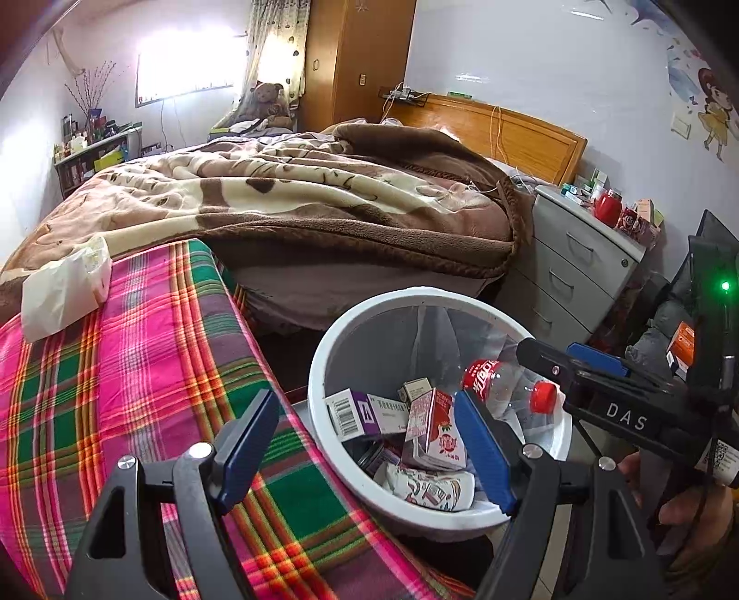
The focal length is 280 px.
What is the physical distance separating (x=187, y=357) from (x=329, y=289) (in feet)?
1.064

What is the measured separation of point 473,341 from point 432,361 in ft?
0.181

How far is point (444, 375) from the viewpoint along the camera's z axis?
1.130 ft

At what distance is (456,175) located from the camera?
82.2 cm

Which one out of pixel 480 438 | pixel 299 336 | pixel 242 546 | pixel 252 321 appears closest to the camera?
pixel 480 438

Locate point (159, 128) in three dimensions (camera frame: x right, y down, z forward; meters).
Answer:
(-1.651, -1.531, 1.431)

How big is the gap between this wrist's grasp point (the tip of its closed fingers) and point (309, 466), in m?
0.075

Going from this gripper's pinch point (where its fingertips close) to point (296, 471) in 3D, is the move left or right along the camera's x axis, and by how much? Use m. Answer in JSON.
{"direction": "left", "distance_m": 0.043}

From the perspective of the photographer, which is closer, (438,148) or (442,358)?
(442,358)

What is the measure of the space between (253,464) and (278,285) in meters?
0.405

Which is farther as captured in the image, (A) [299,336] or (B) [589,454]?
(B) [589,454]

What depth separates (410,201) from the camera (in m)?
0.633

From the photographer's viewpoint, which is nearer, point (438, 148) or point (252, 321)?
point (252, 321)

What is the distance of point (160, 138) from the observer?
1486 millimetres

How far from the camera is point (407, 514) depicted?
0.140 metres

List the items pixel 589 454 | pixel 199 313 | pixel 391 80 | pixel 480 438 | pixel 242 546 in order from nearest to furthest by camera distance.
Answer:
1. pixel 480 438
2. pixel 242 546
3. pixel 199 313
4. pixel 589 454
5. pixel 391 80

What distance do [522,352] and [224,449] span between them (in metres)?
0.166

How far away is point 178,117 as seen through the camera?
1467 millimetres

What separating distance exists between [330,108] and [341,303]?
5.509 ft

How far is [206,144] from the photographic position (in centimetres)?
107.6

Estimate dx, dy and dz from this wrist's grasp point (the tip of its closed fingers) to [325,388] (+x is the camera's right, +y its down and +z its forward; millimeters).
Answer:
(-29, 16, 72)

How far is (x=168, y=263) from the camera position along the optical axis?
291 mm

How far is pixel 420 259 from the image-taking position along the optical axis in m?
0.545

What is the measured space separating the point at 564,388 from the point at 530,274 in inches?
32.76

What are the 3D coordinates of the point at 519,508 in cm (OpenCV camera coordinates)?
(4.0, 4.9, 5.4)

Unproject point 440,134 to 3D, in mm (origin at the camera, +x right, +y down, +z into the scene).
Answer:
(272, -671, 850)

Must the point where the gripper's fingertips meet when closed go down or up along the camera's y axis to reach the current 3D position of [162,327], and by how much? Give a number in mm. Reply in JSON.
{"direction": "up", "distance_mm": 27}
